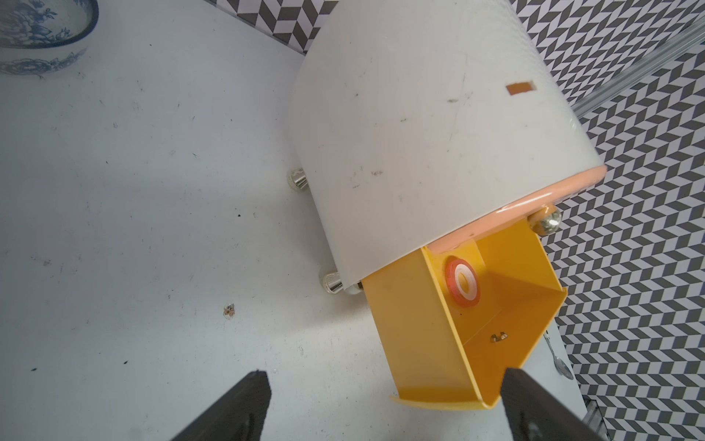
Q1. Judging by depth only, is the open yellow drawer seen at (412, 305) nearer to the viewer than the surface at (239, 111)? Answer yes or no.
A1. yes

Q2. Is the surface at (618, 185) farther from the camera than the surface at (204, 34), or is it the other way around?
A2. Of the surface at (618, 185) and the surface at (204, 34), the more remote from the camera is the surface at (618, 185).

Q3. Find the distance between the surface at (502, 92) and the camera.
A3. The distance from the camera to the surface at (502, 92) is 14.2 cm.

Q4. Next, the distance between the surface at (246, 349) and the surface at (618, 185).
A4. The Euclidean distance from the surface at (246, 349) to the surface at (618, 185) measures 87.8 cm.

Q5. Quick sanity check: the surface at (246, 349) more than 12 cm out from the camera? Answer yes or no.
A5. yes

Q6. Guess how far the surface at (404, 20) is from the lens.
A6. The surface at (404, 20) is at a depth of 15.3 cm.

